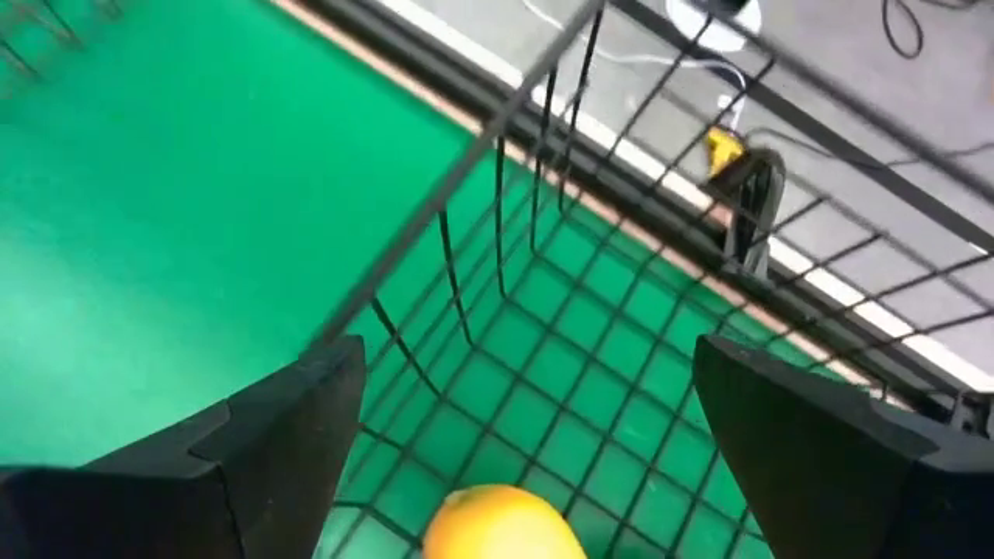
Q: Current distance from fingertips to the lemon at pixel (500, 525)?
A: approx 10.8 cm
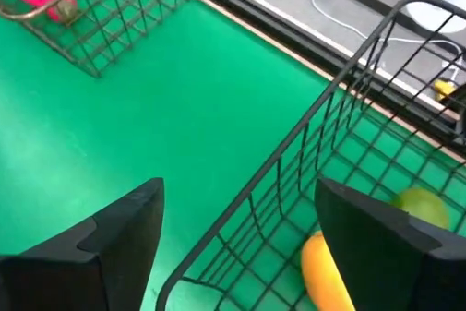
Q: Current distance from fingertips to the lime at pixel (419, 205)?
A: approx 19.3 cm
